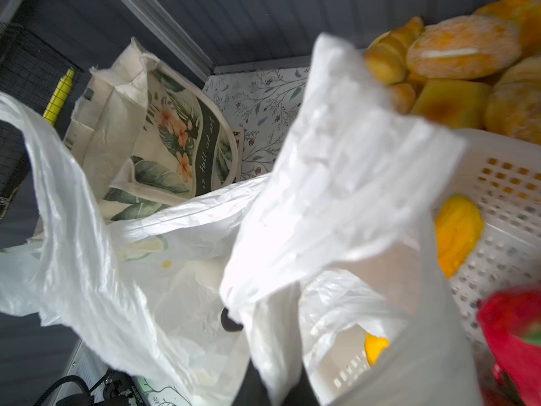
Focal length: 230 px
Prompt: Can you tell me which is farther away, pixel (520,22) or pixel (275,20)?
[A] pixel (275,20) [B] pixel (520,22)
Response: A

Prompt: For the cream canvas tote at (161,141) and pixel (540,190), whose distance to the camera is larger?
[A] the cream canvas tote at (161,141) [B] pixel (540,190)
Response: A

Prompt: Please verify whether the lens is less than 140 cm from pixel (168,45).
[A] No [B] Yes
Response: B

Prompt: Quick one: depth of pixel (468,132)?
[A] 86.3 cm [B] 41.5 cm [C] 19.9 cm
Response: C

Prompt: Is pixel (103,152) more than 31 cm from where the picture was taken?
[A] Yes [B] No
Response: A

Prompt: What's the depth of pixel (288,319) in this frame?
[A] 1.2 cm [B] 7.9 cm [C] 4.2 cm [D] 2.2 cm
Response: B

